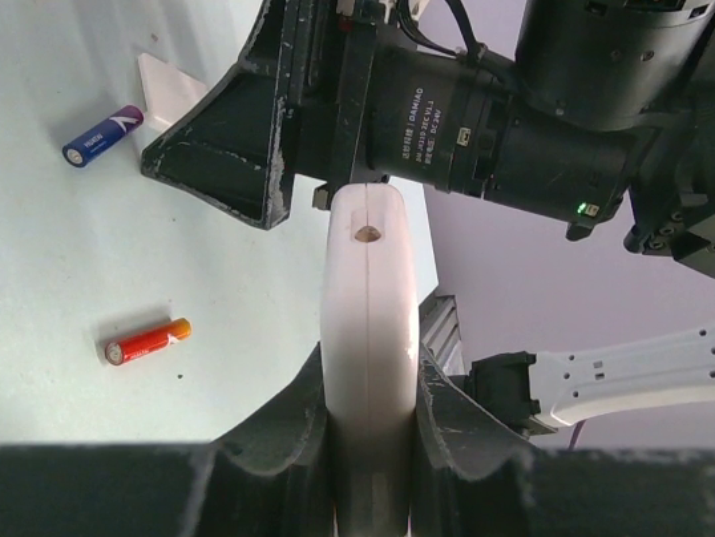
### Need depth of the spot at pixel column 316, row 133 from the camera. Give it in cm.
21.3 centimetres

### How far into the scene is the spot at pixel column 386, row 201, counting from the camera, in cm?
11.2 centimetres

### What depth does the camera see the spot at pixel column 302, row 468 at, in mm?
71 millimetres

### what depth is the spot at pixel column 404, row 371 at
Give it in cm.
9.2 centimetres

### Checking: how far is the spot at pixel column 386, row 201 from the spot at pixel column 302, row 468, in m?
0.060 metres

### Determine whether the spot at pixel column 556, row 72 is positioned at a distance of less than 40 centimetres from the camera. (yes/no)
Yes

